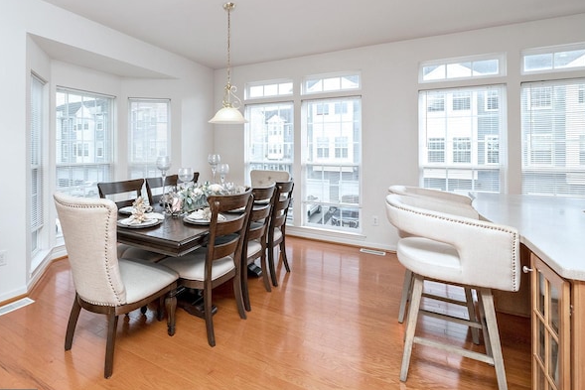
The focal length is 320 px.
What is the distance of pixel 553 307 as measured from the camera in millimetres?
1286

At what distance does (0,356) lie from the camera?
1960 mm

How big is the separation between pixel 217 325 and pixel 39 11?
3360 millimetres

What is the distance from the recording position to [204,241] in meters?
2.20

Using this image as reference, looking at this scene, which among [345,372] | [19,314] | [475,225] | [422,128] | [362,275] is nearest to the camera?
[475,225]

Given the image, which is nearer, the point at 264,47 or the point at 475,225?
the point at 475,225

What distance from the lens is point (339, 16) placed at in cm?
351

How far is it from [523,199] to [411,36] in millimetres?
2527

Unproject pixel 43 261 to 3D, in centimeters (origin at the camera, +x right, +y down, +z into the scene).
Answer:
(-277, 74, 346)

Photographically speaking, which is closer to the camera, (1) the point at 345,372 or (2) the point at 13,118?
(1) the point at 345,372

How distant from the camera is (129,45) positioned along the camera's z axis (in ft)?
13.1

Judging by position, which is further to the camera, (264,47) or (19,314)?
(264,47)

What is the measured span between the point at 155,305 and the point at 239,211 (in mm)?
1066

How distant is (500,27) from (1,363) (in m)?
5.46

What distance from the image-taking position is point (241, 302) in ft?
8.13

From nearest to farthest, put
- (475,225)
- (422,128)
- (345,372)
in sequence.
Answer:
(475,225) → (345,372) → (422,128)

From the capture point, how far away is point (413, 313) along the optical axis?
5.70 feet

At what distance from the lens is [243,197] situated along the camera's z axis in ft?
7.20

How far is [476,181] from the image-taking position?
13.1ft

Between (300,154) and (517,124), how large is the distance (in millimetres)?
2755

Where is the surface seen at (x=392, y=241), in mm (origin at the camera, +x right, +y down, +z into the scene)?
(1383, 648, 4410)

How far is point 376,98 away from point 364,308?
2887 mm

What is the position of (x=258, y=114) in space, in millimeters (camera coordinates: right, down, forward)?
(-565, -1332, 5294)
